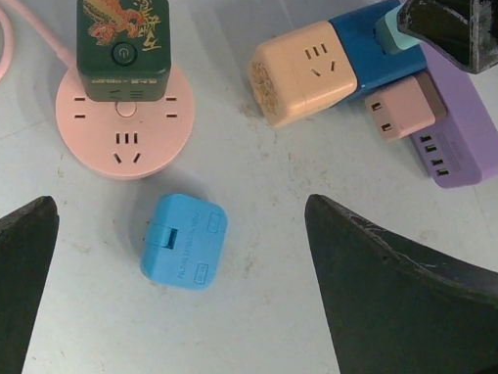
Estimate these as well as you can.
**Question:** Would shifting the gripper slightly leftward, as seen by the camera, bring it nearer to the pink round socket at pixel (104, 150)?
**Answer:** Yes

**Question:** Which direction, right or left, is a sideways-moving arm going if it passes over the pink round socket at pixel (104, 150) before the loose light-blue adapter at pixel (183, 241)?
**Answer:** Right

**Question:** If the image is covered over from the bottom upward, is the loose light-blue adapter at pixel (183, 241) hidden before the pink round socket at pixel (104, 150)?
**Answer:** Yes

